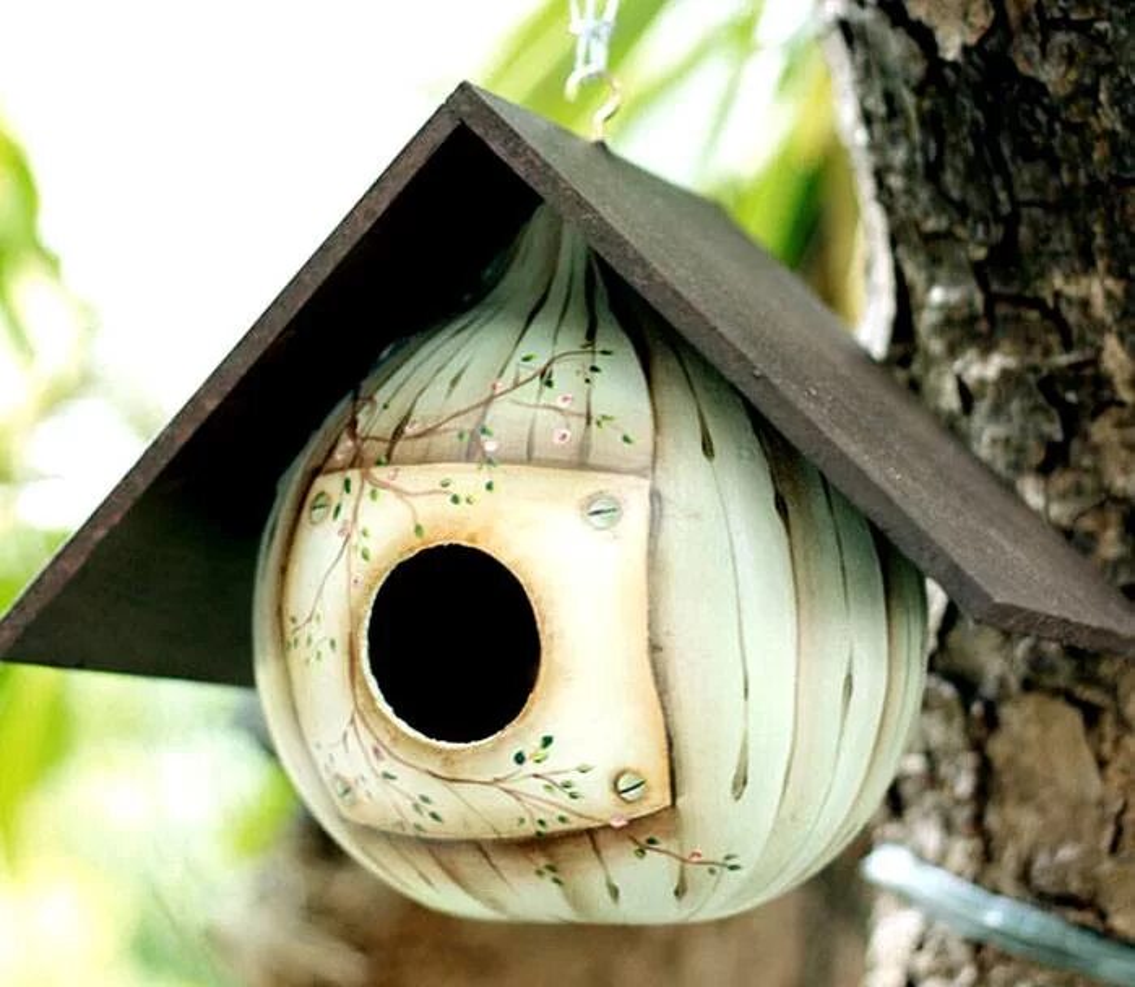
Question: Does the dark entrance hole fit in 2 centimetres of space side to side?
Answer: no

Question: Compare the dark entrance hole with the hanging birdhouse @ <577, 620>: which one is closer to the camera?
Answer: Pretty sure it's the hanging birdhouse.

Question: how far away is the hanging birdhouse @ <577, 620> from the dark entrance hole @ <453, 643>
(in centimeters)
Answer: Somewhere around 9.0 centimetres.

